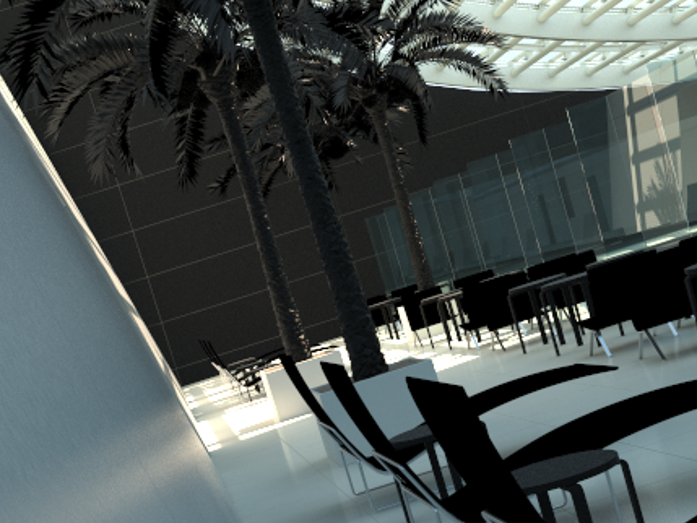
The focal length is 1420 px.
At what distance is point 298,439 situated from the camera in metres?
15.2

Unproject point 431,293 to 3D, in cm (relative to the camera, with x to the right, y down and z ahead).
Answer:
(139, 56, 2456)

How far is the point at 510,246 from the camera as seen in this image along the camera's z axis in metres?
23.9

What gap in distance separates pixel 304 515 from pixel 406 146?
1116 inches

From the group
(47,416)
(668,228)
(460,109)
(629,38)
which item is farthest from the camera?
(460,109)

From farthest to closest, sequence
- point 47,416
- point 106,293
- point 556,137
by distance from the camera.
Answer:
point 556,137, point 106,293, point 47,416

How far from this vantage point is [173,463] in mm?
4678

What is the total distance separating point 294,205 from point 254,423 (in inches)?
739

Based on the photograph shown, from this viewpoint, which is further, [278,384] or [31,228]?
[278,384]

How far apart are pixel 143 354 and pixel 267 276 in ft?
25.2

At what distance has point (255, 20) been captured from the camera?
41.4 feet

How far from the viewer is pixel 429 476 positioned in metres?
10.1

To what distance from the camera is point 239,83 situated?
1918 centimetres

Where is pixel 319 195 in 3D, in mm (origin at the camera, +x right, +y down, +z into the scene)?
(-265, -554, 12594)

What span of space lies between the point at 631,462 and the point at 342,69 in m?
19.1

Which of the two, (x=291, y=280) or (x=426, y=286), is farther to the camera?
(x=291, y=280)

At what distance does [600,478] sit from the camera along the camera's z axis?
8.20m

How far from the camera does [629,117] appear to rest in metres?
17.7

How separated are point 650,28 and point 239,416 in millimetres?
15312

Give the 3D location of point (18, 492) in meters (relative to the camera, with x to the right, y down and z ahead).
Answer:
(-0.29, 0.20, 1.20)

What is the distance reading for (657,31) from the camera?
31955 mm

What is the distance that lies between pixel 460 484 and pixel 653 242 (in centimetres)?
1030
